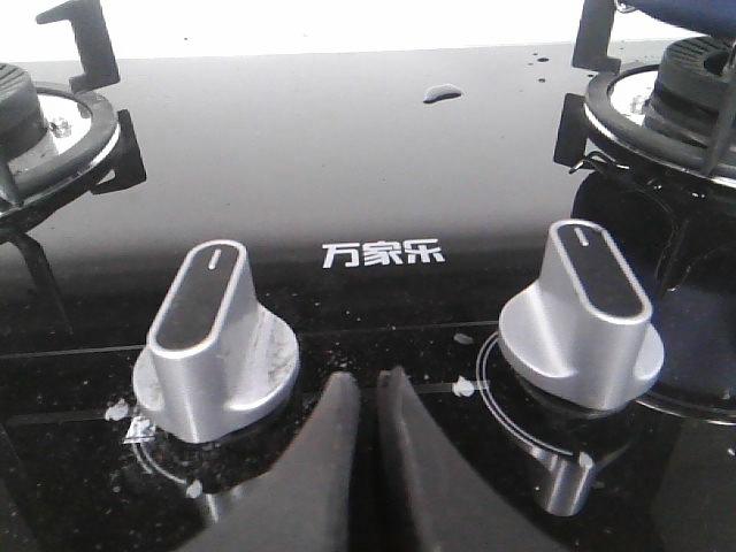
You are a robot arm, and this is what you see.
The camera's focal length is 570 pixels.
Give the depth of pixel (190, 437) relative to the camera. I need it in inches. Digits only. 5.6
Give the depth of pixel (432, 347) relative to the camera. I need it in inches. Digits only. 7.1
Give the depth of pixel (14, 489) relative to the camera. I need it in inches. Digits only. 5.8
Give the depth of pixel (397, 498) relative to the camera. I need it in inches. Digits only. 3.0
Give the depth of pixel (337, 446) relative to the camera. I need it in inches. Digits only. 3.2
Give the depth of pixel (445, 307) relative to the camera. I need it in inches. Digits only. 7.8
